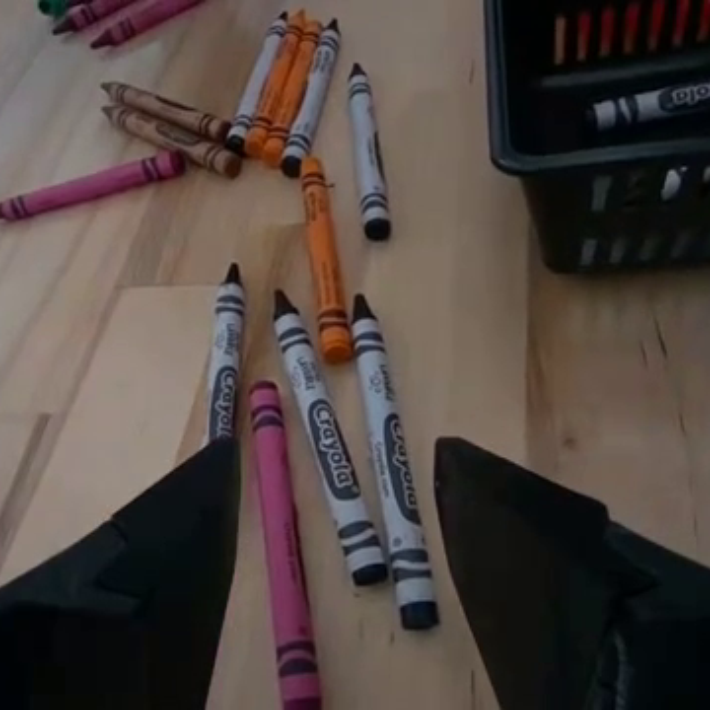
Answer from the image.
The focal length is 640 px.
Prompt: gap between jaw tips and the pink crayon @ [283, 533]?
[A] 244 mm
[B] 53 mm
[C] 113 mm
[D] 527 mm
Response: B

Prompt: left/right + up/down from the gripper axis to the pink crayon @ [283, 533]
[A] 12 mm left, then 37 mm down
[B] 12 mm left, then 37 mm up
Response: A

